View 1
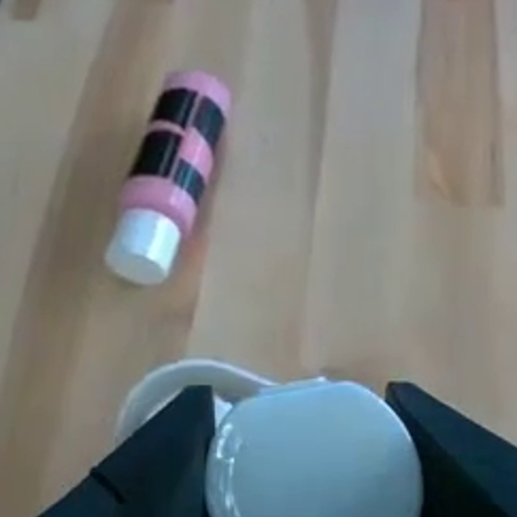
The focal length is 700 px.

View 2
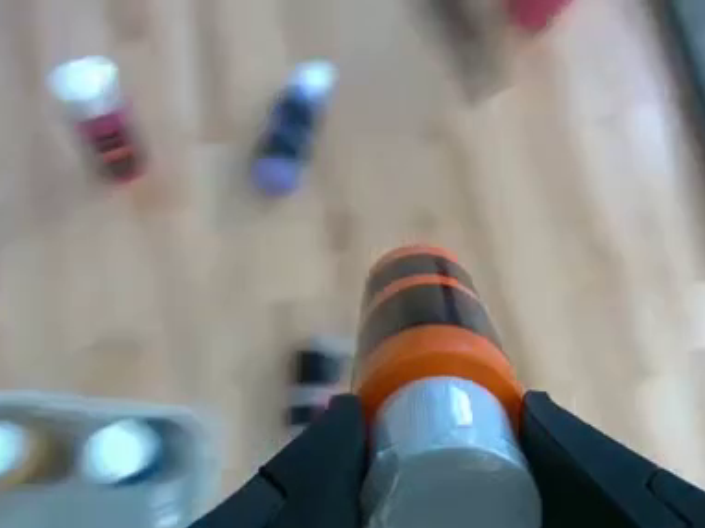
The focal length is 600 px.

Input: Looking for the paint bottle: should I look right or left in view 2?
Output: left
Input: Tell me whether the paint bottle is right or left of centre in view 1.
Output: left
